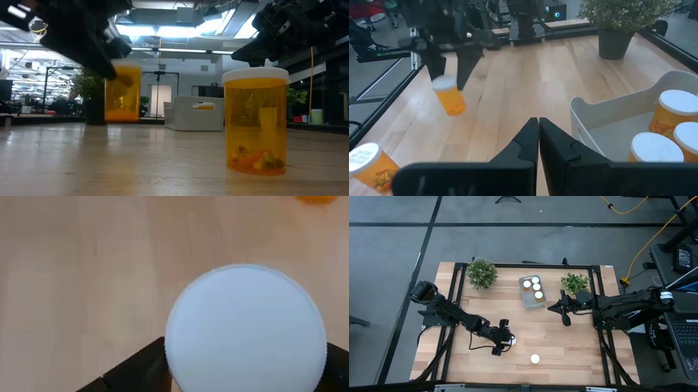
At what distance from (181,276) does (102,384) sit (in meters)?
0.134

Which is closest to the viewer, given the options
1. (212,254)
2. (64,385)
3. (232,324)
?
(232,324)

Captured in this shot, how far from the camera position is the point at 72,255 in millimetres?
214

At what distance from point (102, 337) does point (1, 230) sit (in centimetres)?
10.8

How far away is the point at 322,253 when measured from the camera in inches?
7.76

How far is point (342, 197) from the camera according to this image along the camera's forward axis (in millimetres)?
212

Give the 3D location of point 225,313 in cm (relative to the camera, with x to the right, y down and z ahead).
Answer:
(1.5, 0.5, 9.3)

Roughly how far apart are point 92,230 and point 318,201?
0.498 feet

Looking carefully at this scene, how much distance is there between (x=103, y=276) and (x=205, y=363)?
131 mm

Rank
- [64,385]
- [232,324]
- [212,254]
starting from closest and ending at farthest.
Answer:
1. [232,324]
2. [64,385]
3. [212,254]

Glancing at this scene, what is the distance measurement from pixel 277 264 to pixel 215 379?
12.8 centimetres

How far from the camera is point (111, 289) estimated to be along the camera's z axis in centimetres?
20.2

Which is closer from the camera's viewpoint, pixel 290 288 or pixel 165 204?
pixel 290 288

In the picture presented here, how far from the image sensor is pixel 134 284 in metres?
0.201

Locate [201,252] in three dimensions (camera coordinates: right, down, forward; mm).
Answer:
(17, -26, 206)

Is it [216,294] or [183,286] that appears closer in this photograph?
[216,294]

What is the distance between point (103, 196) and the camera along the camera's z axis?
0.231 meters

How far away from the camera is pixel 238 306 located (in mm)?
93

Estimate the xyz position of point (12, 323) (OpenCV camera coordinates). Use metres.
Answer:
(-0.095, 0.017, 0.199)

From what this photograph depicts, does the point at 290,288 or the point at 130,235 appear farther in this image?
the point at 130,235

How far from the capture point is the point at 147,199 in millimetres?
226

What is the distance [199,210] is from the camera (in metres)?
0.218

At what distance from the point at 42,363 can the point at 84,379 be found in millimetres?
26
